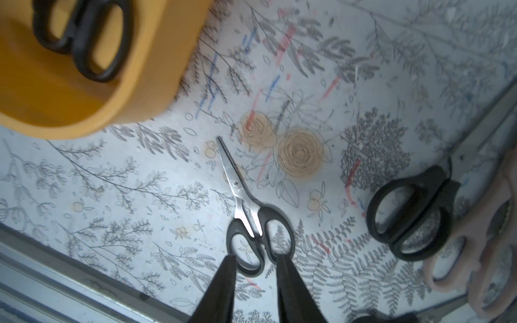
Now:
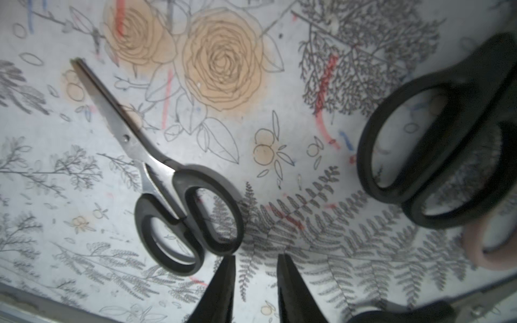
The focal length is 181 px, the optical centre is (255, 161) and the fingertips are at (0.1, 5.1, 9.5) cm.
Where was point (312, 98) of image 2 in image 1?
[345, 178]
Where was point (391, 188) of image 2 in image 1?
[384, 234]
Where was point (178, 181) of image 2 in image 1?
[261, 213]
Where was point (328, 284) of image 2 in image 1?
[341, 294]
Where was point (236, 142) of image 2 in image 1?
[298, 195]
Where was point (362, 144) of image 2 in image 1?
[370, 208]
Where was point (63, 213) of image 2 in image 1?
[171, 223]
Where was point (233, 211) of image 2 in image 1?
[291, 237]
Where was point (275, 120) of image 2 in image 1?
[323, 187]
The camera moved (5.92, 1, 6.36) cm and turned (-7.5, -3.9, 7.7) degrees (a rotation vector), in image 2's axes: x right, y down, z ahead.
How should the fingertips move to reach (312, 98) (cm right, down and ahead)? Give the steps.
Match in image 1: (345, 178)
Lens distortion: small
Corrected for the turn = (345, 178) rotated by (7.5, 3.9, -7.7) degrees = (361, 141)
Parallax in x = 361 − 312 = 49 px
Pixels from centre = 361 − 255 = 106 px
Depth = (focal length × move right − pixels from centre × move ahead) / parallax = (181 × 5.92 − 106 × 6.36) / 49 = (1071.52 − 674.16) / 49 = 397.36 / 49 = 8.1 cm
Right of the camera ≈ 2.5 cm
Down from the camera ≈ -2.6 cm
Offset = (right, down, depth) − fingertips = (2.5, -2.6, 8.1) − (0.1, 5.1, 9.5) = (2.4, -7.7, -1.4) cm
Between the fingers? no
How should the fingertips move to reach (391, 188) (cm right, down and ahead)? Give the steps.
Match in image 1: (384, 234)
Lens distortion: small
Corrected for the turn = (384, 234) rotated by (7.5, 3.9, -7.7) degrees = (405, 192)
Parallax in x = 405 − 391 = 14 px
Pixels from centre = 405 − 255 = 150 px
Depth = (focal length × move right − pixels from centre × move ahead) / parallax = (181 × 5.92 − 150 × 6.36) / 14 = (1071.52 − 954) / 14 = 117.52 / 14 = 8.4 cm
Right of the camera = (x − centre x) × depth / focal length = (391 − 255) × 8.4 / 181 = 6.3 cm
Down from the camera = (y − centre y) × depth / focal length = (188 − 161) × 8.4 / 181 = 1.3 cm
Offset = (right, down, depth) − fingertips = (6.3, 1.3, 8.4) − (0.1, 5.1, 9.5) = (6.2, -3.8, -1.1) cm
Between the fingers? no
